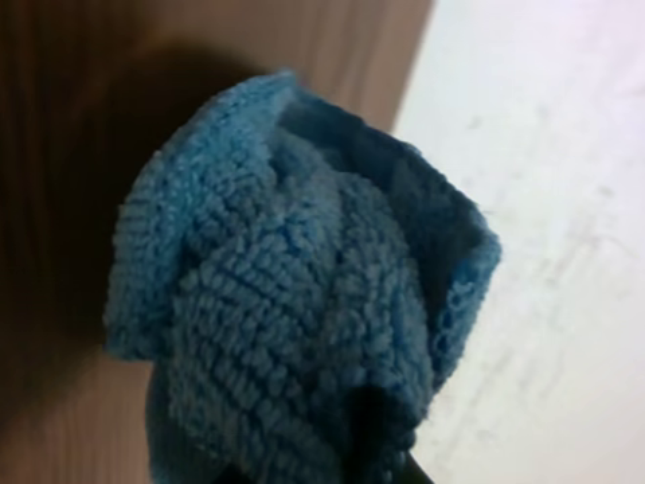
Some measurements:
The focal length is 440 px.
The point at (86, 381) appears at a camera distance of 132 mm.
The z-distance from the camera to the point at (544, 461) is 384 mm.
Of the two, the point at (122, 413) and the point at (50, 262), the farther is the point at (122, 413).
Depth-wise, the point at (480, 41) exceeds the point at (131, 159) by 171 mm.
